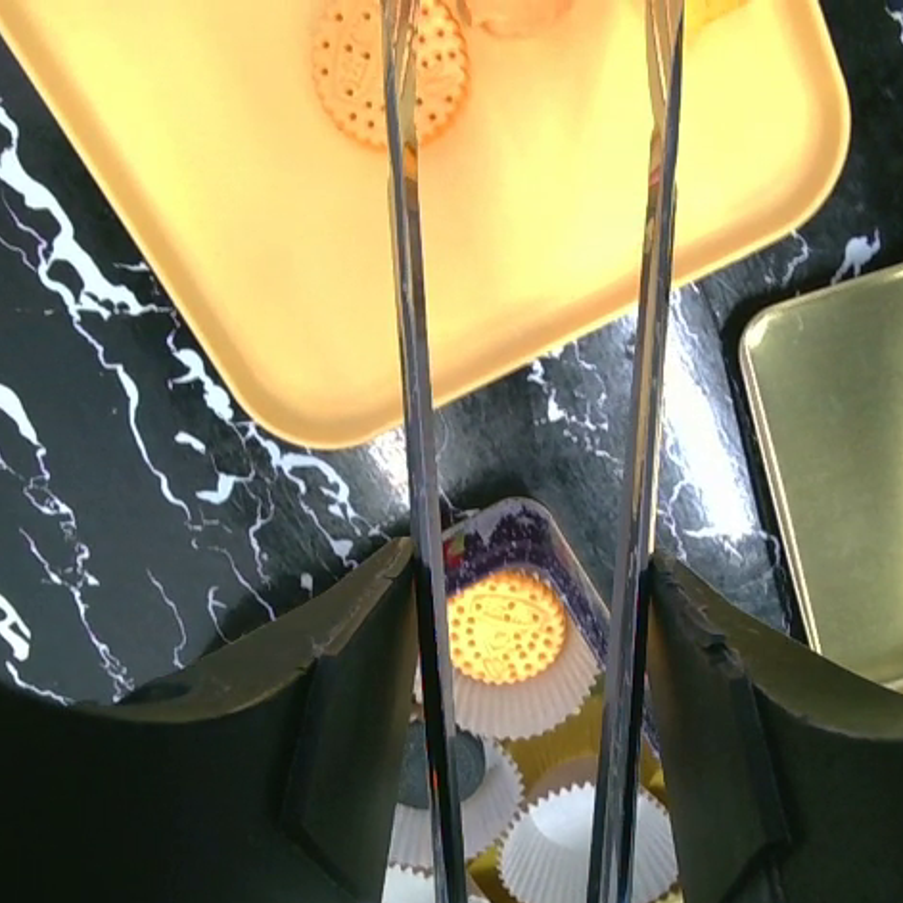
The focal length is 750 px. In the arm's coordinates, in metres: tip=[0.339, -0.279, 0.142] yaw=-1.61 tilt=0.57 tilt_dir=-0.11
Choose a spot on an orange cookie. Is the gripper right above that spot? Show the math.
Orange cookie: pixel (346, 56)
Spot straight below the gripper: (522, 415)
Offset right in the image ≈ -0.054 m
Offset up in the image ≈ 0.115 m
Image right, in the arm's axes = (cos(yaw), sin(yaw)) = (cos(-1.61), sin(-1.61)) = (-0.039, -0.999)
Image up, in the arm's axes = (-sin(yaw), cos(yaw)) = (0.999, -0.039)
Move = offset right * image right + offset up * image up = -0.054 * (-0.039, -0.999) + 0.115 * (0.999, -0.039) = (0.117, 0.049) m
New position = tip + move = (0.339, -0.279) + (0.117, 0.049) = (0.456, -0.230) m
Distance to move = sqrt(0.117^2 + 0.049^2) = 0.127 m
Lined up (within 0.02 m)? 0.127 >= 0.02, so no
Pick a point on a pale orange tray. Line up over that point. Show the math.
Pale orange tray: pixel (185, 100)
Spot straight below the gripper: (522, 415)
Offset right in the image ≈ -0.107 m
Offset up in the image ≈ 0.104 m
Image right, in the arm's axes = (cos(yaw), sin(yaw)) = (cos(-1.61), sin(-1.61)) = (-0.039, -0.999)
Image up, in the arm's axes = (-sin(yaw), cos(yaw)) = (0.999, -0.039)
Move = offset right * image right + offset up * image up = -0.107 * (-0.039, -0.999) + 0.104 * (0.999, -0.039) = (0.108, 0.103) m
New position = tip + move = (0.339, -0.279) + (0.108, 0.103) = (0.447, -0.176) m
Distance to move = sqrt(0.108^2 + 0.103^2) = 0.149 m
Lined up before moving (within 0.02 m)? 0.149 >= 0.02, so no
